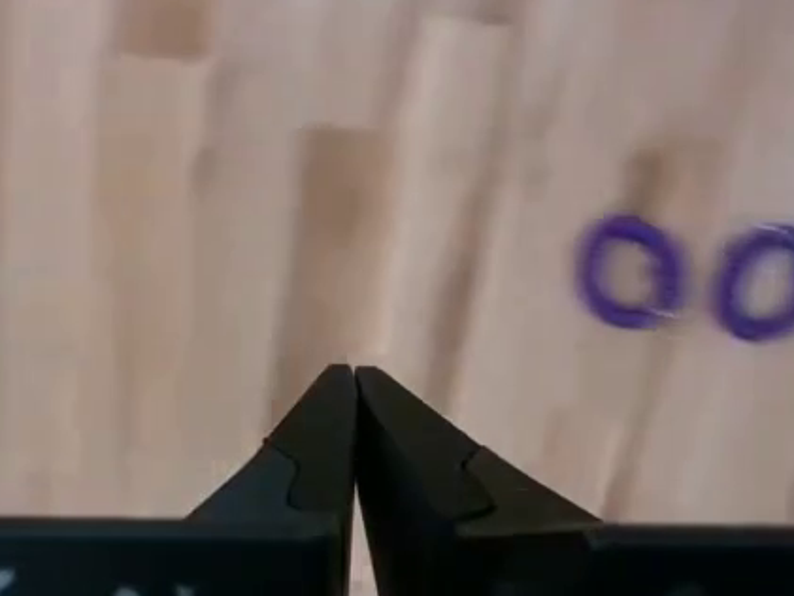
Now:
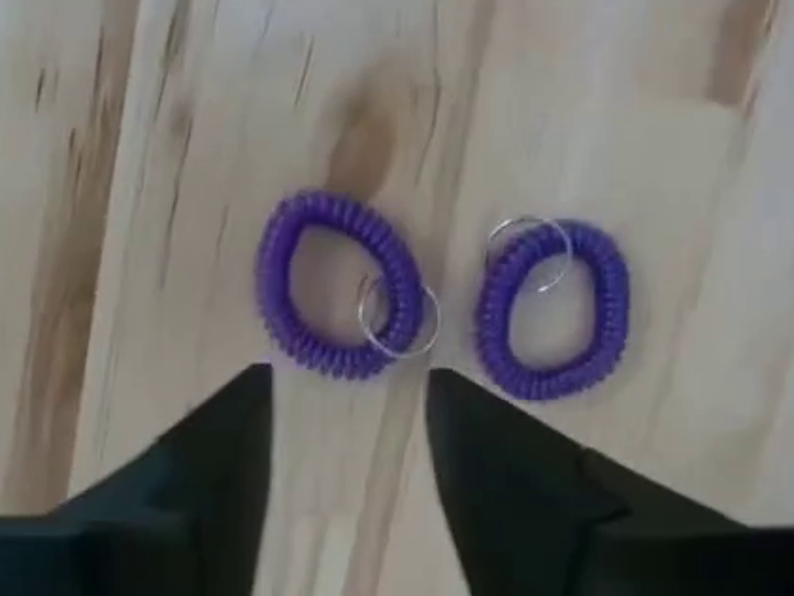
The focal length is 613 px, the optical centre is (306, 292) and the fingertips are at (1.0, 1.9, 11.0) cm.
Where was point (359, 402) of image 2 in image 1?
[632, 343]
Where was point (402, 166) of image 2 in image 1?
[680, 193]
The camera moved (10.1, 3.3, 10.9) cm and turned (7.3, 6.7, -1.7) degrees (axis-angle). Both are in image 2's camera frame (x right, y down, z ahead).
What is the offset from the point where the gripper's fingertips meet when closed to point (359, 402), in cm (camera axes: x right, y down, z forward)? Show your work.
In image 1: (632, 343)
Lens distortion: small
With the camera's turn undone = (632, 343) rotated by (-7.3, -6.7, 1.7) degrees = (548, 427)
Shift in x = 548 - 359 = 189 px
Pixels from centre = 548 - 306 = 242 px
Depth = (focal length · move right - pixels from centre · move ahead) / shift = (613 · 10.1 - 242 · 10.9) / 189 = (6191.3 - 2637.8) / 189 = 3553.5 / 189 = 18.8 cm
Right of the camera = (x - centre x) · depth / focal length = (359 - 306) · 18.8 / 613 = 1.6 cm
Down from the camera = (y - centre y) · depth / focal length = (402 - 292) · 18.8 / 613 = 3.4 cm
From the fingertips = (right, down, depth) - fingertips = (1.6, 3.4, 18.8) - (1.0, 1.9, 11.0) = (0.6, 1.5, 7.8) cm
Is that point where the fingertips would close? no
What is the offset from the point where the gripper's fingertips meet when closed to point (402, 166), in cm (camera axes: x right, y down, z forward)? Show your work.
In image 1: (680, 193)
Lens distortion: small
With the camera's turn undone = (680, 193) rotated by (-7.3, -6.7, 1.7) degrees = (586, 285)
Shift in x = 586 - 402 = 184 px
Pixels from centre = 586 - 306 = 280 px
Depth = (focal length · move right - pixels from centre · move ahead) / shift = (613 · 10.1 - 280 · 10.9) / 184 = (6191.3 - 3052) / 184 = 3139.3 / 184 = 17.1 cm
Right of the camera = (x - centre x) · depth / focal length = (402 - 306) · 17.1 / 613 = 2.7 cm
Down from the camera = (y - centre y) · depth / focal length = (166 - 292) · 17.1 / 613 = -3.5 cm
From the fingertips = (right, down, depth) - fingertips = (2.7, -3.5, 17.1) - (1.0, 1.9, 11.0) = (1.7, -5.4, 6.1) cm
Is that point where the fingertips would close? no
